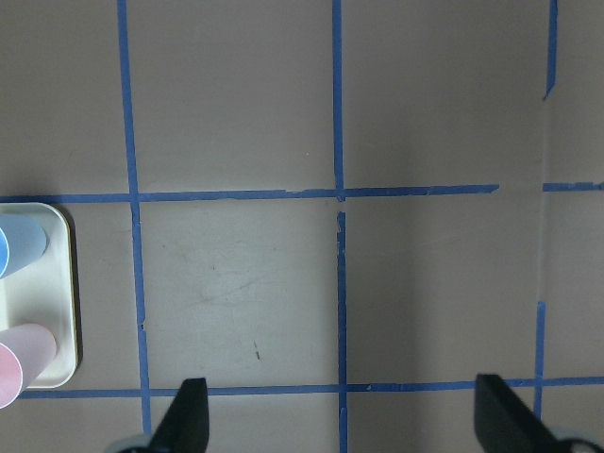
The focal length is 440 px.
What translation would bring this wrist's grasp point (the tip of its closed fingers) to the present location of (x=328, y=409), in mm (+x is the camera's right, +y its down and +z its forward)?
(17, 166, 380)

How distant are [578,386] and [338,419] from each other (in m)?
0.301

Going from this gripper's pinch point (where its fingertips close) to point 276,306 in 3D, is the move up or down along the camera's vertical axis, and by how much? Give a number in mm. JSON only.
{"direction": "down", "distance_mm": 36}

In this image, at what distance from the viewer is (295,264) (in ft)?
1.709

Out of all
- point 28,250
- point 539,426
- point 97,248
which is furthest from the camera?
point 97,248

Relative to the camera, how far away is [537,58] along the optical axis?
497 mm

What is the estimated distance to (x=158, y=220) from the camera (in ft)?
1.687

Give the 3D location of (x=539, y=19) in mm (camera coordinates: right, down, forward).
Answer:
(265, -236, 493)

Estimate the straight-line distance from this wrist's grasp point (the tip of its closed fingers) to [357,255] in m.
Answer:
0.364

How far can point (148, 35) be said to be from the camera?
49.2 cm

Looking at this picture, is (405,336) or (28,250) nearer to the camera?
(28,250)

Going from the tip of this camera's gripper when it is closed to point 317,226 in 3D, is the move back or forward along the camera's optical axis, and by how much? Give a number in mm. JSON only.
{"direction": "forward", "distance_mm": 356}

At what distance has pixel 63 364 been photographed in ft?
1.729

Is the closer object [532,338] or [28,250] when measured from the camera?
[28,250]

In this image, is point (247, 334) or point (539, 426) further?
point (247, 334)

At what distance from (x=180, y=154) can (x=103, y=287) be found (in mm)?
185

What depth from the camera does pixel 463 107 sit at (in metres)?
0.502

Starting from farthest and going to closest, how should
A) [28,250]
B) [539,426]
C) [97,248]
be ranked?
[97,248], [28,250], [539,426]

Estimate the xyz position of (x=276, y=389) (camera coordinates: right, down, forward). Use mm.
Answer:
(-34, 198, 537)

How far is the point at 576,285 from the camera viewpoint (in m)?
0.526

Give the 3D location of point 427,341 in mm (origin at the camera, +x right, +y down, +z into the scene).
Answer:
(150, 137, 532)

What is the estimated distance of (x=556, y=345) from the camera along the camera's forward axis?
0.534m

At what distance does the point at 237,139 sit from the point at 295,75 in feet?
0.324

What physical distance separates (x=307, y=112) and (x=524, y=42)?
258mm

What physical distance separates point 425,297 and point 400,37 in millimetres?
303

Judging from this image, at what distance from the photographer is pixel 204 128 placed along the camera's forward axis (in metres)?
0.503

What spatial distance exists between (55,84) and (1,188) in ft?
0.450
